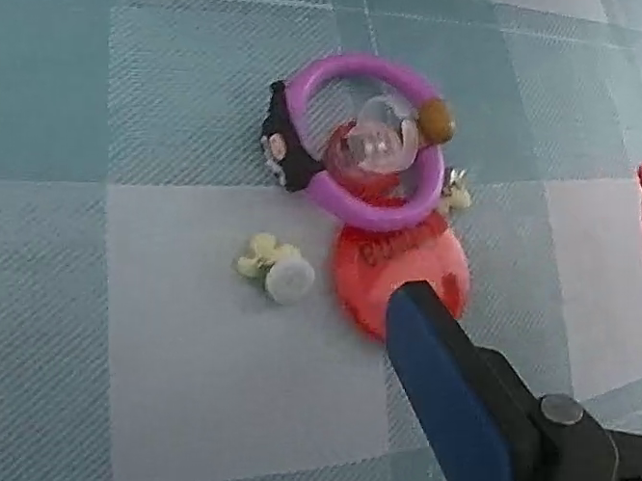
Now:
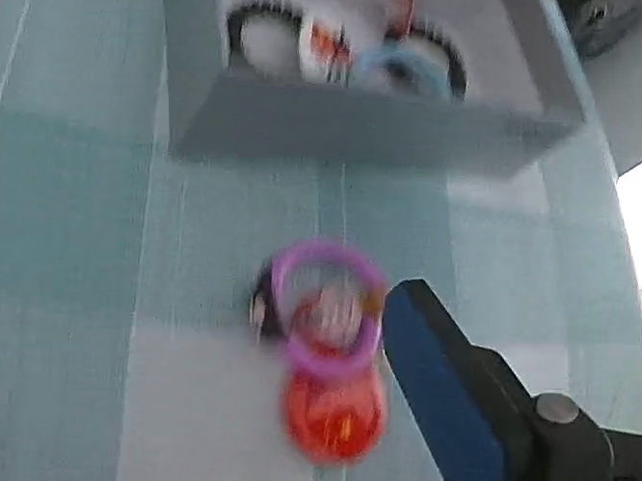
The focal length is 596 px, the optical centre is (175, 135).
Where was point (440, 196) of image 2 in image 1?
[481, 1]
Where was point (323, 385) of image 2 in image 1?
[378, 241]
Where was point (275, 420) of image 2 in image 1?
[319, 297]
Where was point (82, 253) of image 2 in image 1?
[32, 107]
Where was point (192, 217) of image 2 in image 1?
[172, 45]
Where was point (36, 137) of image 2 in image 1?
out of view
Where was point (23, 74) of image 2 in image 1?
out of view
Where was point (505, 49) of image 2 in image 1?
out of view
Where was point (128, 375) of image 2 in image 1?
[111, 259]
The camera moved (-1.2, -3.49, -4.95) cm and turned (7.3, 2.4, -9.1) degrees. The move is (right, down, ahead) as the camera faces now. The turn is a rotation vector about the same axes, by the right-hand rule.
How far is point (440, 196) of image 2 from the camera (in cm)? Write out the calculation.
Same point in image 1: (481, 1)
Lens distortion: too large to triangulate
Depth ≈ 25.9 cm
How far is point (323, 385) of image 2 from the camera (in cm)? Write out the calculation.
Same point in image 1: (378, 241)
Lens distortion: too large to triangulate
Depth ≈ 19.5 cm
